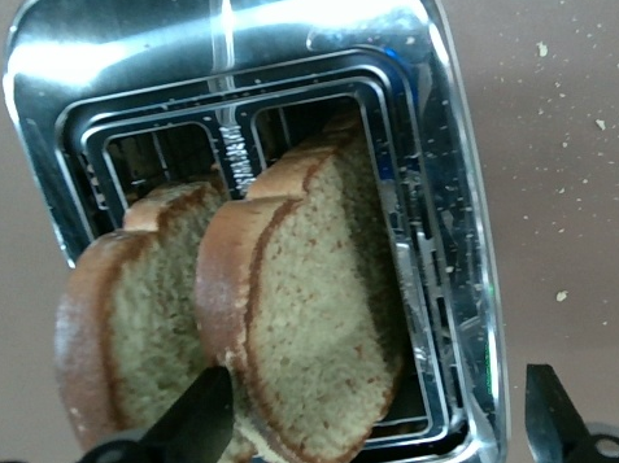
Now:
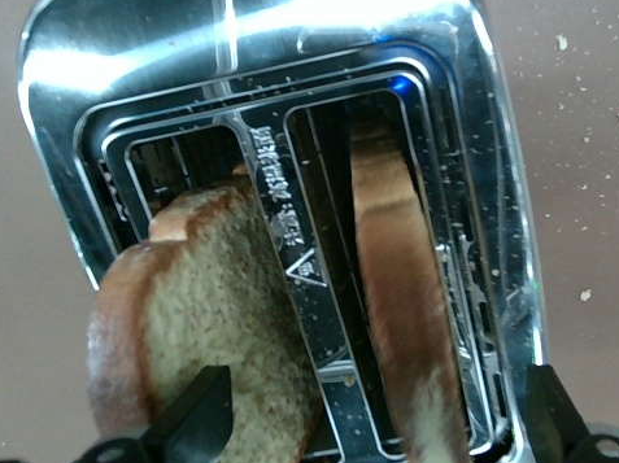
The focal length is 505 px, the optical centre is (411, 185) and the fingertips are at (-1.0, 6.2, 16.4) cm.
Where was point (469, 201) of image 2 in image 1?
[426, 201]
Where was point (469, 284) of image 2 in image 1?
[426, 280]
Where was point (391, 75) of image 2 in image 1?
[353, 81]
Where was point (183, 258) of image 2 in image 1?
[153, 248]
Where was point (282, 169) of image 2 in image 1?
[250, 165]
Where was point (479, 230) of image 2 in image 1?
[435, 229]
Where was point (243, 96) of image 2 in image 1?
[215, 96]
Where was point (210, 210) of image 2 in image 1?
[183, 204]
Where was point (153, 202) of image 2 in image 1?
[131, 194]
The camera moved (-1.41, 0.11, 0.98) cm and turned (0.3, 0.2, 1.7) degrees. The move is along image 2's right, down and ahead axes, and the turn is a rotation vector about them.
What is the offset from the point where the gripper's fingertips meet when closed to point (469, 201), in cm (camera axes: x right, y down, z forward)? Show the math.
In image 1: (426, 201)
Lens distortion: small
With the camera's turn undone = (426, 201) rotated by (-0.3, -0.2, -1.7) degrees = (425, 203)
Shift in x = 425 - 469 = -44 px
Pixels from centre = 425 - 411 = 14 px
Depth = (focal length * move right - pixels from centre * move ahead) / shift = (505 * (-1.41) - 14 * 0.98) / (-44) = (-712.05 - 13.72) / (-44) = -725.77 / (-44) = 16.5 cm
Right of the camera = (x - centre x) * depth / focal length = (469 - 411) * 16.5 / 505 = 1.9 cm
Down from the camera = (y - centre y) * depth / focal length = (201 - 185) * 16.5 / 505 = 0.5 cm
Offset = (right, down, depth) - fingertips = (1.9, 0.5, 16.5) - (-1.0, 6.2, 16.4) = (2.9, -5.7, 0.1) cm
Would closing now pinch that exact spot? no
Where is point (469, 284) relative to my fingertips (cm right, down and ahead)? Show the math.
In image 1: (426, 280)
Lens distortion: small
With the camera's turn undone = (426, 280) rotated by (-0.3, -0.2, -1.7) degrees = (427, 282)
Shift in x = 427 - 469 = -42 px
Pixels from centre = 427 - 411 = 16 px
Depth = (focal length * move right - pixels from centre * move ahead) / shift = (505 * (-1.41) - 16 * 0.98) / (-42) = (-712.05 - 15.68) / (-42) = -727.73 / (-42) = 17.3 cm
Right of the camera = (x - centre x) * depth / focal length = (469 - 411) * 17.3 / 505 = 2.0 cm
Down from the camera = (y - centre y) * depth / focal length = (284 - 185) * 17.3 / 505 = 3.4 cm
Offset = (right, down, depth) - fingertips = (2.0, 3.4, 17.3) - (-1.0, 6.2, 16.4) = (3.0, -2.8, 0.9) cm
Would closing now pinch that exact spot? no
